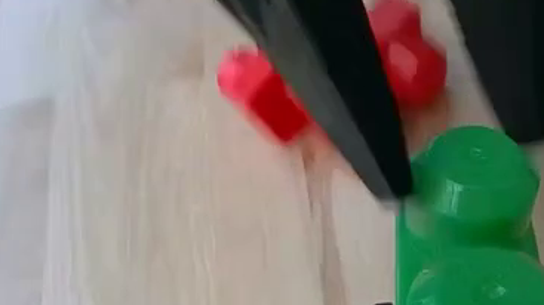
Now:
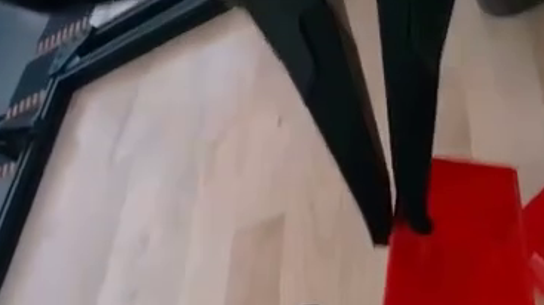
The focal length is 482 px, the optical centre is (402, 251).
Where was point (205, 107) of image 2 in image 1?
out of view
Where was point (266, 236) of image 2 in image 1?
[28, 122]
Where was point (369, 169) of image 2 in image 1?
moved
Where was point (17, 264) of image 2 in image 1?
out of view
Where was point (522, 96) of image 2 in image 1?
out of view
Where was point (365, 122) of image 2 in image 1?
moved
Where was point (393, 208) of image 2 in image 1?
moved
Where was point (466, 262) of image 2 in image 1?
moved
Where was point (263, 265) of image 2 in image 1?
[25, 157]
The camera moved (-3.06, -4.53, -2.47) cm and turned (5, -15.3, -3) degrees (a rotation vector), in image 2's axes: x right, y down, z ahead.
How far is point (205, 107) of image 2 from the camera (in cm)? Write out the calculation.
Match in image 1: out of view, so can't triangulate
Depth by eye ≈ 44.9 cm
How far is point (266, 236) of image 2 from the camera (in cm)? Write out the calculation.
Match in image 1: (28, 122)
Lens distortion: too large to triangulate
Depth by eye ≈ 34.3 cm
